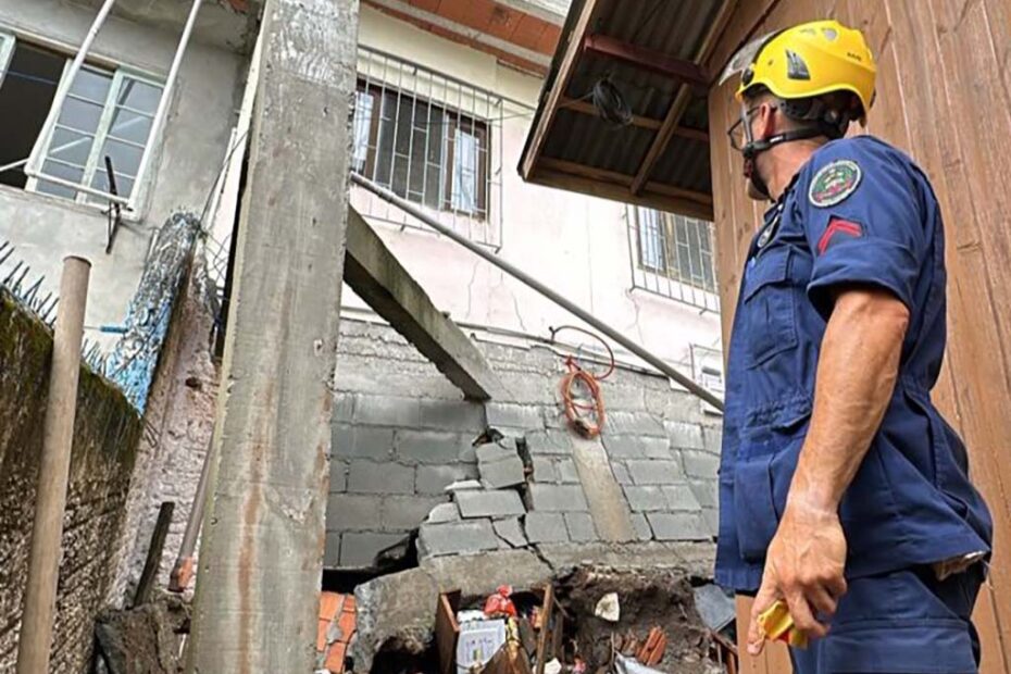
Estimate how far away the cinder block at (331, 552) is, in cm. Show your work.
Opposite edges: (334, 531), (330, 568)
Actual size: about 20.2 cm
Apparent size = sqrt((334 - 330)^2 + (568 - 531)^2) = 37 px
Focal length: about 640 px
Depth = focal length * actual size / apparent size = 640 * 20.2 / 37 = 349.4 cm
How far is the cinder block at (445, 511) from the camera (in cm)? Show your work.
Opposite edges: (424, 521), (459, 515)
Actual size: about 20.6 cm
Apparent size = sqrt((459 - 424)^2 + (521 - 515)^2) = 36 px
Depth = focal length * actual size / apparent size = 640 * 20.6 / 36 = 366.2 cm
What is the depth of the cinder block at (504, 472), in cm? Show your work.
Opposite edges: (479, 479), (524, 468)
Actual size: about 28.9 cm
Apparent size = sqrt((524 - 479)^2 + (479 - 468)^2) = 46 px
Depth = focal length * actual size / apparent size = 640 * 28.9 / 46 = 402.1 cm
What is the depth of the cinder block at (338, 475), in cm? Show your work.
Opposite edges: (338, 459), (337, 492)
Actual size: about 19.2 cm
Apparent size = sqrt((338 - 337)^2 + (492 - 459)^2) = 33 px
Depth = focal length * actual size / apparent size = 640 * 19.2 / 33 = 372.4 cm
